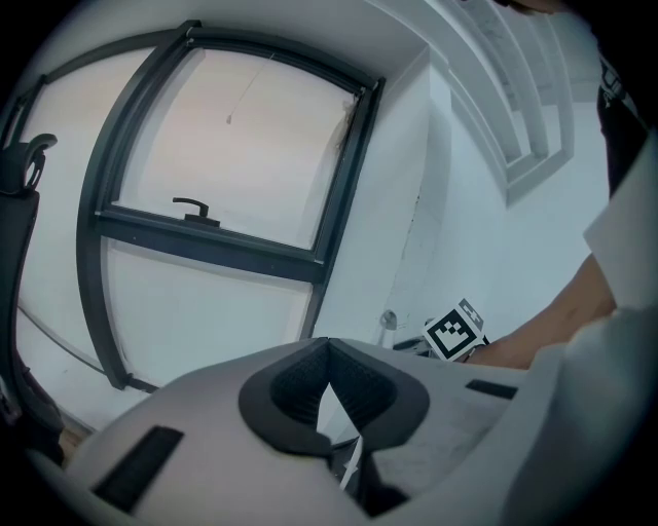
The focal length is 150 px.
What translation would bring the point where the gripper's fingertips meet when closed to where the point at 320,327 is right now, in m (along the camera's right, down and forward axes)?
(-0.036, 0.166, 0.395)

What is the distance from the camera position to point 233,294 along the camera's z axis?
1.620 ft

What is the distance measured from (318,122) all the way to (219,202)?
1.523 feet

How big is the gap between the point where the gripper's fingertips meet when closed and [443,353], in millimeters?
187

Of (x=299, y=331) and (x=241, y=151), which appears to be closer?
(x=241, y=151)

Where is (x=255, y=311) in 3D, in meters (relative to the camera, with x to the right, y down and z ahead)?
(-0.272, 0.183, 0.535)

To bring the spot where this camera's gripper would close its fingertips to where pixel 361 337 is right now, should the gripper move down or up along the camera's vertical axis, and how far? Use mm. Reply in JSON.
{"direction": "down", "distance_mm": 113}

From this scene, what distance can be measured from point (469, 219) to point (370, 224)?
317mm

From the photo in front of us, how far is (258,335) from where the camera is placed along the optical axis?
55.6 cm

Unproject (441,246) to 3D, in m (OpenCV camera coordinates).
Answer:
(0.328, -0.049, 0.392)

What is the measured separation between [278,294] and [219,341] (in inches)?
12.47

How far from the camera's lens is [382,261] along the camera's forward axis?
31.9 cm

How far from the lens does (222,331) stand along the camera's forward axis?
0.50 m

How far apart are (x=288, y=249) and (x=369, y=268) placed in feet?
0.92

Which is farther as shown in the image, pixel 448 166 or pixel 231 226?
pixel 231 226

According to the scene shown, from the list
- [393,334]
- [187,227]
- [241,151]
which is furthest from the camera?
[241,151]

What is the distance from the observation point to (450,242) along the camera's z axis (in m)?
0.38

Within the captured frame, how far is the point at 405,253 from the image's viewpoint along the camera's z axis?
27.8cm

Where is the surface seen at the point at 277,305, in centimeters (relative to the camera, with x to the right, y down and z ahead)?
(-19.5, 16.3, 56.1)

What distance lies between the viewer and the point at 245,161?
42.3 cm

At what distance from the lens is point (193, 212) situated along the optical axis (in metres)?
0.39

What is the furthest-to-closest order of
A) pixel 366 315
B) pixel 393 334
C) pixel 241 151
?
pixel 241 151 → pixel 366 315 → pixel 393 334

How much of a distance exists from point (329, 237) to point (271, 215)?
0.21 meters

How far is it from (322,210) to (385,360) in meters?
0.53

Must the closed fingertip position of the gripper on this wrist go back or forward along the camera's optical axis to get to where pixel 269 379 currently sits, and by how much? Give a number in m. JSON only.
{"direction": "back", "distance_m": 0.057}

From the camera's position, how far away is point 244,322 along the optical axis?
526mm

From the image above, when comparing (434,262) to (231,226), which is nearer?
(434,262)
